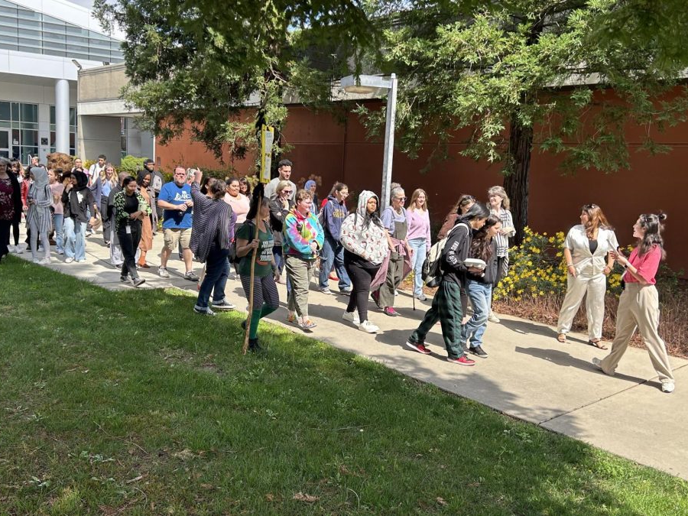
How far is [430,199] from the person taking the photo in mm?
16526

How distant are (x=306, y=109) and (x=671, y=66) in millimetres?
14907

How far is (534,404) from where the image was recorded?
19.0 feet

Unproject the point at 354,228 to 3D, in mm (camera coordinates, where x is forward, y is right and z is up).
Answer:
(7698, 123, 363)

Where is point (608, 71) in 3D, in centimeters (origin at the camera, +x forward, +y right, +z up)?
(927, 383, 270)

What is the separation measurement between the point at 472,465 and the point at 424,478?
426 mm

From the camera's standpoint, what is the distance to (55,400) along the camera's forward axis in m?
4.94

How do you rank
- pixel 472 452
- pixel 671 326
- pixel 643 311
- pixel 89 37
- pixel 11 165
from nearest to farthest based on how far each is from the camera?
pixel 472 452
pixel 643 311
pixel 671 326
pixel 11 165
pixel 89 37

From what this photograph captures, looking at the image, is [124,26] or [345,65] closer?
[345,65]

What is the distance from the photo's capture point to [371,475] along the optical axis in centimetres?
415

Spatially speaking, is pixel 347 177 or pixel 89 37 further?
pixel 89 37

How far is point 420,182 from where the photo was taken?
1683 cm

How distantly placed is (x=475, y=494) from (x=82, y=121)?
114 ft

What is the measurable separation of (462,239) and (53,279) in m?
6.25

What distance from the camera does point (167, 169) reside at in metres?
26.2

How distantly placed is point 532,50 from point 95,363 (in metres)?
7.61

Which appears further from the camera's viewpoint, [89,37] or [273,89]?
[89,37]

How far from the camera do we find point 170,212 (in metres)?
9.99

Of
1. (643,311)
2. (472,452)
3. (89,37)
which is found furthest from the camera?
(89,37)

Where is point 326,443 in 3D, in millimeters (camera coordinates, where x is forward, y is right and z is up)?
(4561, -125, -1340)

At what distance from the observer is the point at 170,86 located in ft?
51.6

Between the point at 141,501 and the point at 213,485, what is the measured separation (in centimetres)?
44

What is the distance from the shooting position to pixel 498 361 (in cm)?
706
